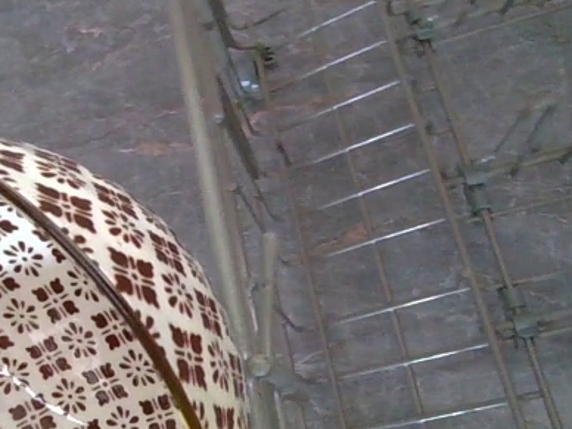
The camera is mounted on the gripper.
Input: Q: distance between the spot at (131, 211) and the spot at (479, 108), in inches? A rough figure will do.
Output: 14in
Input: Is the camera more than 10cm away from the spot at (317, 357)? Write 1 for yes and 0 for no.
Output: 1
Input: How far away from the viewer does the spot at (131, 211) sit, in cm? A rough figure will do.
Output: 9cm
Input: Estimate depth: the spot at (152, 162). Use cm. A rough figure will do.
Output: 42cm
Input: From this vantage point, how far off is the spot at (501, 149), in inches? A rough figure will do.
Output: 15in
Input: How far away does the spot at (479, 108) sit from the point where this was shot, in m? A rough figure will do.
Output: 0.39m
